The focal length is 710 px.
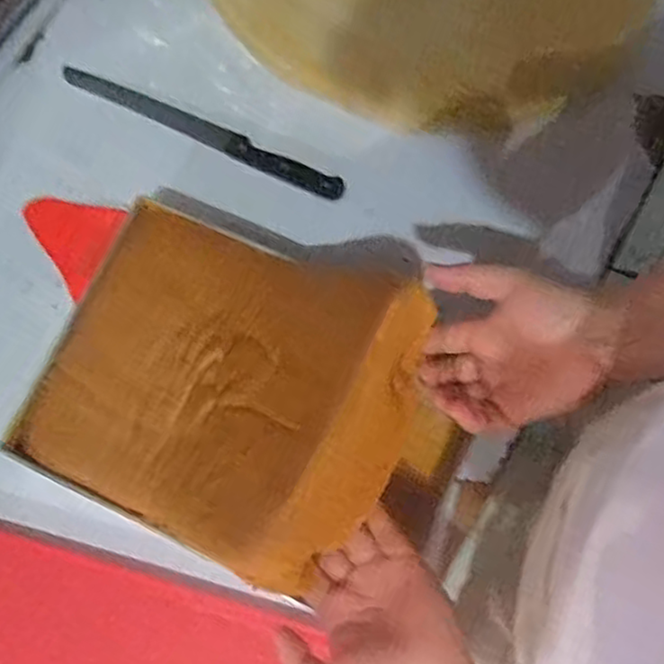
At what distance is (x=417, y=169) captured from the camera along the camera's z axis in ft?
2.286

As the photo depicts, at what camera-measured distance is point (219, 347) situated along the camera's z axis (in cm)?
55.1

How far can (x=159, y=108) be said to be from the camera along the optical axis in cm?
70.9

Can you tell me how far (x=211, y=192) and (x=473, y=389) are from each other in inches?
13.19

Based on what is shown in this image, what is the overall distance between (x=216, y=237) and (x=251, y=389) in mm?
150

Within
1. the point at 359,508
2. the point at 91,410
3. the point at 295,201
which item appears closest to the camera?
the point at 359,508

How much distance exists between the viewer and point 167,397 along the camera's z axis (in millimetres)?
550

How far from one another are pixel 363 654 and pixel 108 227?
0.453 meters

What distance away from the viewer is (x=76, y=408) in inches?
22.17

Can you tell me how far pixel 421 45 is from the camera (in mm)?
689

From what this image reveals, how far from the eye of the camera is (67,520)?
622mm

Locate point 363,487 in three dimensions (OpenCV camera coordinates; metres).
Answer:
(0.021, 0.103, 0.471)

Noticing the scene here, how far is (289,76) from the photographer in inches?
27.61

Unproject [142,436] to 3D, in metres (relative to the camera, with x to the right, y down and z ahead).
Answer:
(-0.147, 0.081, 0.548)

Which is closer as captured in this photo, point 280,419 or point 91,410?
point 280,419

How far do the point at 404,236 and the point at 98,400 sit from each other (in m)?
0.320

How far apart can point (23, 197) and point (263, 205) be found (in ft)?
0.763

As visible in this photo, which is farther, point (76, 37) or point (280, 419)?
point (76, 37)

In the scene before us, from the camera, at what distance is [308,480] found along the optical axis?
1.522 feet

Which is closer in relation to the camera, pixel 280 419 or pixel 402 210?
pixel 280 419

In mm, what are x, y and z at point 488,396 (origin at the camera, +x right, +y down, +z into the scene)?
(112, 46, 505)

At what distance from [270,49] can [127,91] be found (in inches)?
5.97

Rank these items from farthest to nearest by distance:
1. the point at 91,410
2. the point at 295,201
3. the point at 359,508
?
the point at 295,201 → the point at 91,410 → the point at 359,508
